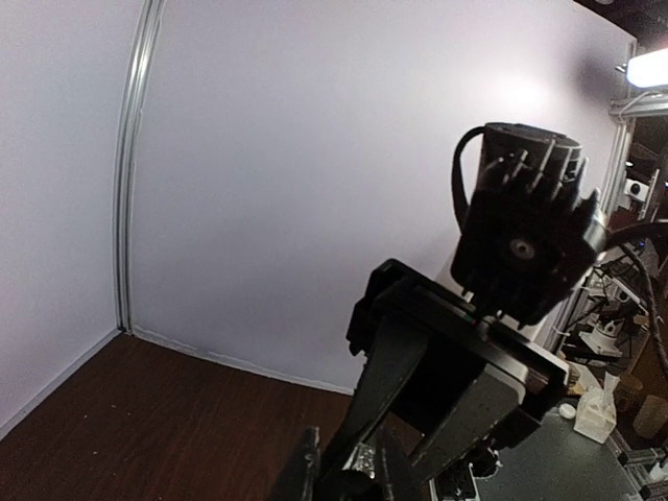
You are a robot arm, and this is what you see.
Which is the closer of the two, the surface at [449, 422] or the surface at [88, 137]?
the surface at [449, 422]
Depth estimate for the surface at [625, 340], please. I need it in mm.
2975 mm
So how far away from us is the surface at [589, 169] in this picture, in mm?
592 mm
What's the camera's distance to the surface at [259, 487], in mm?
445 mm
